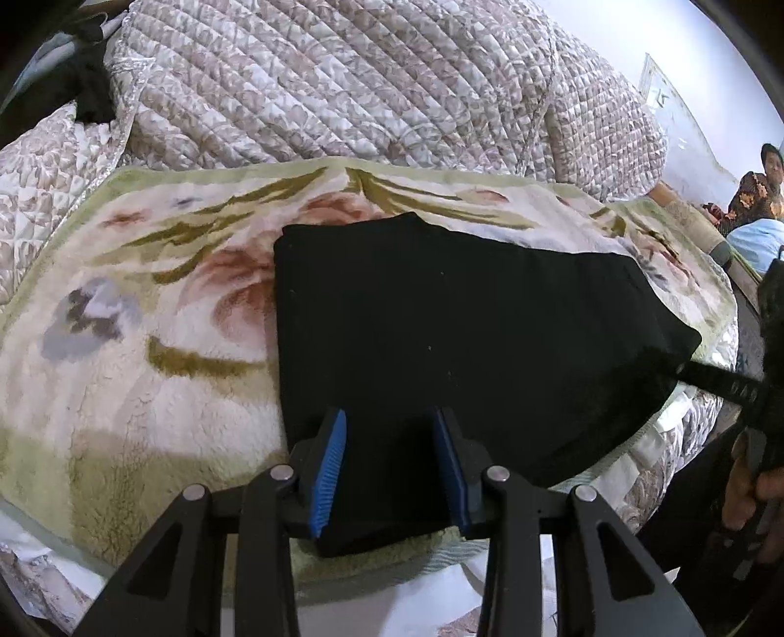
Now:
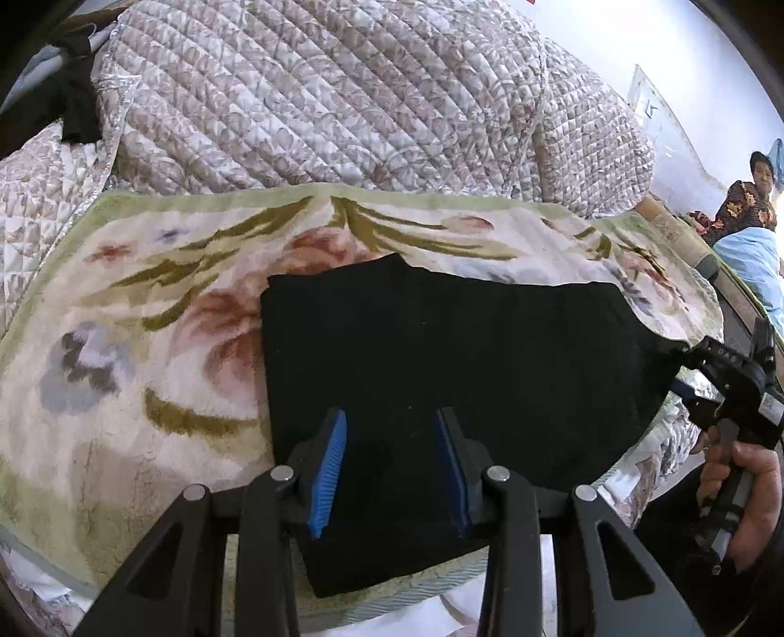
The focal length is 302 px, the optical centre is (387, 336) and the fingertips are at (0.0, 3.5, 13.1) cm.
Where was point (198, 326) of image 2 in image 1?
[210, 278]
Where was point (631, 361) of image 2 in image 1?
[649, 337]
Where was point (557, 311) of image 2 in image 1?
[576, 279]
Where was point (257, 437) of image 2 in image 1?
[264, 380]
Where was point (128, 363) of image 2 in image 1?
[135, 312]
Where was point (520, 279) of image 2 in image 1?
[537, 246]
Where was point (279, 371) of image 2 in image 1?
[290, 330]
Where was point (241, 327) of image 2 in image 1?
[253, 277]
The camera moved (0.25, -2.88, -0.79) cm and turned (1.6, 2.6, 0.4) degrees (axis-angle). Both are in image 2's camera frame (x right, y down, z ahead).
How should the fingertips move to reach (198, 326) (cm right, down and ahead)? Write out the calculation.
Same point in image 1: (210, 278)
Lens distortion: too large to triangulate
Depth by eye ≈ 19.5 cm
Right of the camera ≈ -14.2 cm
Down from the camera ≈ -0.8 cm
From the fingertips = (right, down, depth) - fingertips = (-14.2, -0.8, 19.5) - (0.0, 3.5, 13.1) = (-14.2, -4.3, 6.4) cm
If I closed now, would that point be between the fingertips? no
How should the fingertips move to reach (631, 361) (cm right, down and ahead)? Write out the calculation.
Same point in image 1: (649, 337)
Lens distortion: too large to triangulate
Depth by eye ≈ 23.0 cm
Right of the camera ≈ 24.6 cm
Down from the camera ≈ 2.5 cm
From the fingertips = (right, down, depth) - fingertips = (24.6, 2.5, 23.0) - (0.0, 3.5, 13.1) = (24.6, -1.0, 9.9) cm
If I closed now, would that point be between the fingertips? no
